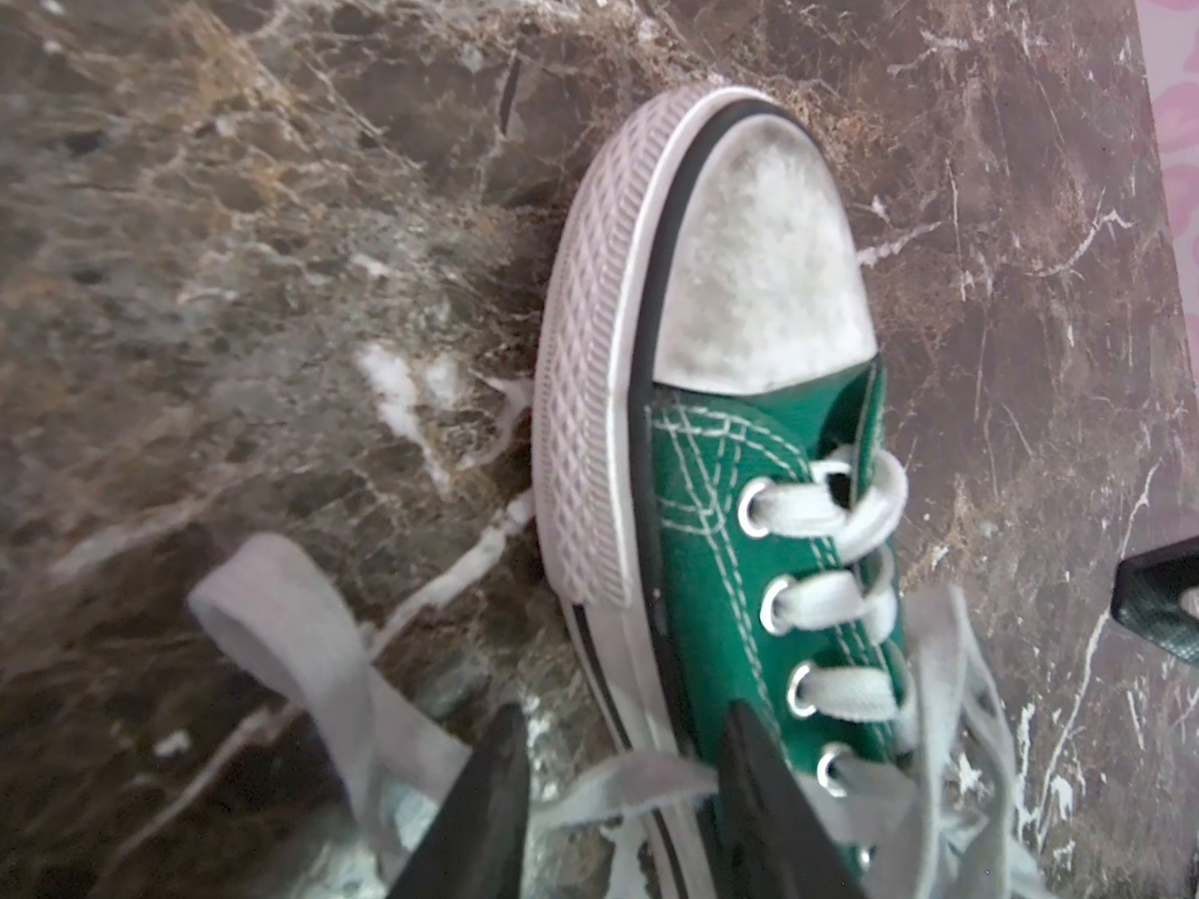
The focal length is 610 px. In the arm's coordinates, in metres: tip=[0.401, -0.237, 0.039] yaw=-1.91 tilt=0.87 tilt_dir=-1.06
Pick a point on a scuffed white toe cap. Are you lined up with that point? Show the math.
Scuffed white toe cap: pixel (768, 322)
Going straight down, the gripper lands at: (519, 691)
Error right in the picture ~ 0.024 m
Error up in the picture ~ 0.062 m
Picture right, in the arm's axes = (cos(yaw), sin(yaw)) = (cos(-1.91), sin(-1.91)) = (-0.333, -0.943)
Picture up, in the arm's axes = (-sin(yaw), cos(yaw)) = (0.943, -0.333)
Move = error right * picture right + error up * picture up = 0.024 * (-0.333, -0.943) + 0.062 * (0.943, -0.333) = (0.050, -0.043) m
New position = tip + move = (0.401, -0.237) + (0.050, -0.043) = (0.451, -0.280) m
Length of the move = sqrt(0.050**2 + (-0.043)**2) = 0.066 m
Lined up (within 0.02 m)? 0.066 >= 0.02, so no
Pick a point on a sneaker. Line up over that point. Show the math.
Sneaker: pixel (720, 484)
Going straight down, the gripper lands at: (519, 691)
Error right in the picture ~ 0.014 m
Error up in the picture ~ 0.036 m
Picture right, in the arm's axes = (cos(yaw), sin(yaw)) = (cos(-1.91), sin(-1.91)) = (-0.333, -0.943)
Picture up, in the arm's axes = (-sin(yaw), cos(yaw)) = (0.943, -0.333)
Move = error right * picture right + error up * picture up = 0.014 * (-0.333, -0.943) + 0.036 * (0.943, -0.333) = (0.029, -0.025) m
New position = tip + move = (0.401, -0.237) + (0.029, -0.025) = (0.430, -0.262) m
Length of the move = sqrt(0.029**2 + (-0.025)**2) = 0.038 m
Lined up before moving (within 0.02 m)? 0.038 >= 0.02, so no
